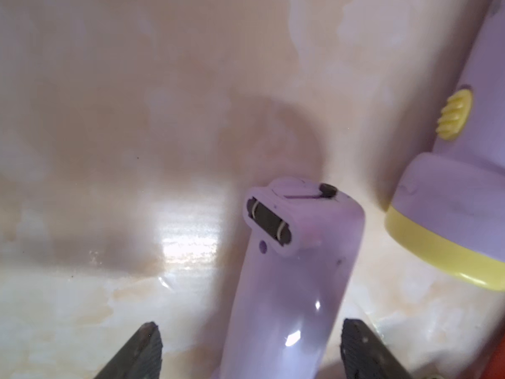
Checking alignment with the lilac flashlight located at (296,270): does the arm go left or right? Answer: Right.
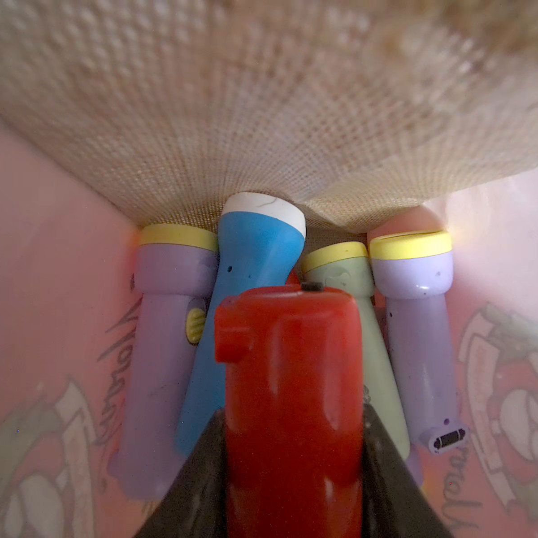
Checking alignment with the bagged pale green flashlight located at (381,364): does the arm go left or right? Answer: Right.
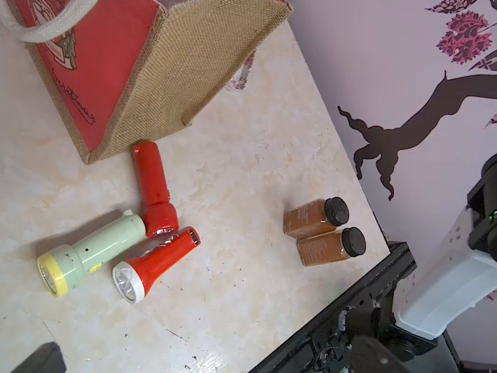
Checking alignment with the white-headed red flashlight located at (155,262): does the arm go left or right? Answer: Left.
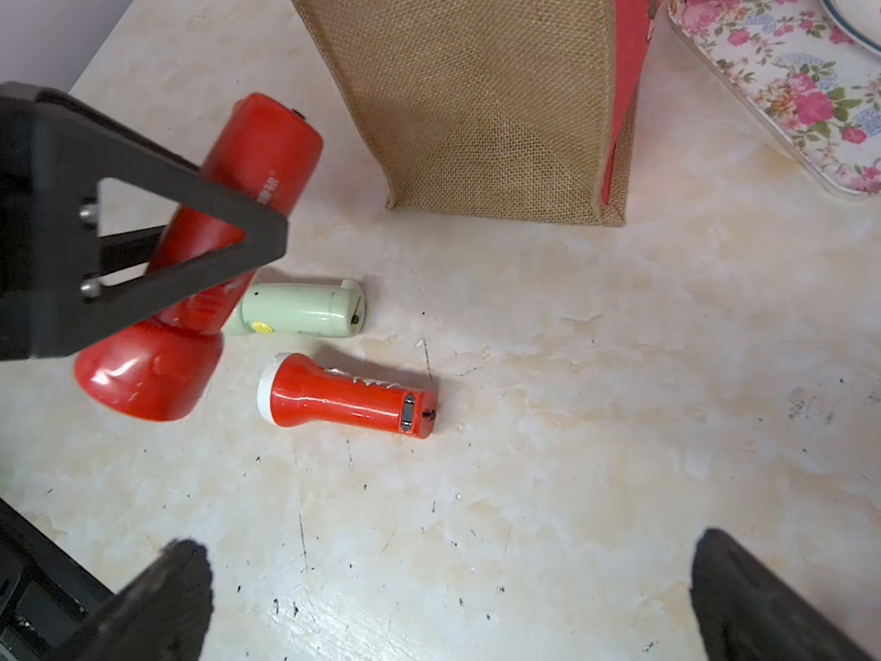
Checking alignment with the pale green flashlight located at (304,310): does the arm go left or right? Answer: Left.
